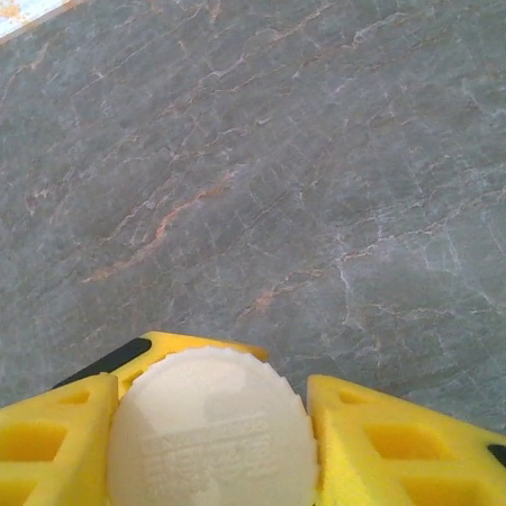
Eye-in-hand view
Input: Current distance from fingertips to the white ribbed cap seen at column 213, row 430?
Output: 1.2 centimetres.
